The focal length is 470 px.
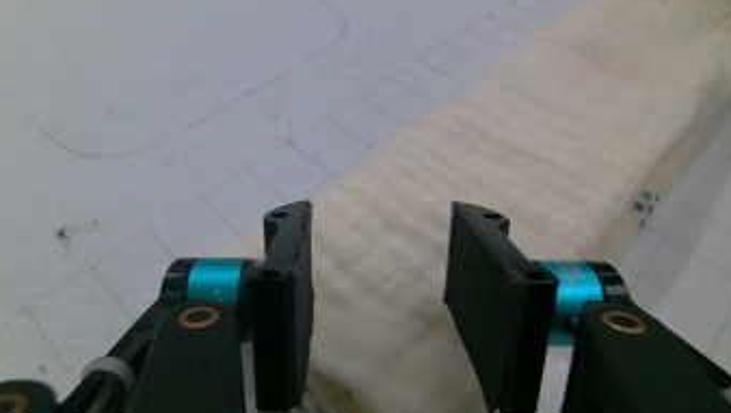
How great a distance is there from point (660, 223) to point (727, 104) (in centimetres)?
8.9

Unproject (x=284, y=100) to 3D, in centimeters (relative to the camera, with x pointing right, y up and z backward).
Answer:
(-3.3, 4.3, -19.0)

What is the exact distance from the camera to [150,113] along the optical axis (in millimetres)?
179

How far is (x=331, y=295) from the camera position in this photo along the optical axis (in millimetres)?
111

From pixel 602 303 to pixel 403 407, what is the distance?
0.146 feet

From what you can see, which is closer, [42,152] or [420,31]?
[42,152]

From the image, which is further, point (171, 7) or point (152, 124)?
point (171, 7)

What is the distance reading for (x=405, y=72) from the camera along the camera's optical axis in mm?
210

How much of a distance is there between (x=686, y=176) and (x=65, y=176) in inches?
8.79

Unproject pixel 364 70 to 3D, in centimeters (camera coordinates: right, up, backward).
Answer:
(-0.1, 6.0, -20.9)

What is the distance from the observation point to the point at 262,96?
19.1 centimetres

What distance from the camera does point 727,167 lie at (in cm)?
18.6

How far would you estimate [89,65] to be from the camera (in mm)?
196

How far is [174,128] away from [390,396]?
0.419ft

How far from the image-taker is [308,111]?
0.615ft

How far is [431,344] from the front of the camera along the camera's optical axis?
99 millimetres

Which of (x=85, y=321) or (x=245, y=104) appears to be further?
(x=245, y=104)
